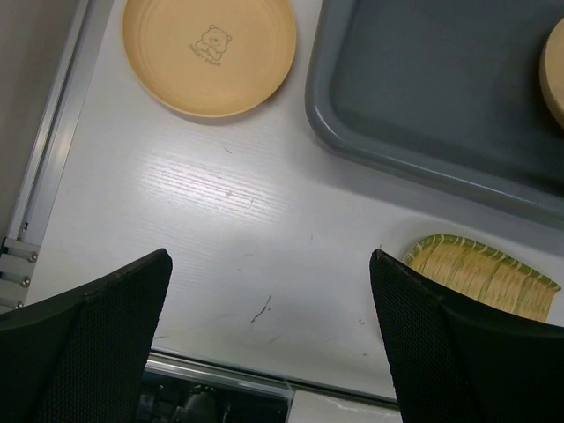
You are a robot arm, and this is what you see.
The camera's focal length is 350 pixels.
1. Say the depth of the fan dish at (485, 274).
42.9 cm
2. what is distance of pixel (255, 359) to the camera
41.2 cm
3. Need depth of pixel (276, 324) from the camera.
41.5 cm
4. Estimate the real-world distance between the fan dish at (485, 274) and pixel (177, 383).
39.4 cm
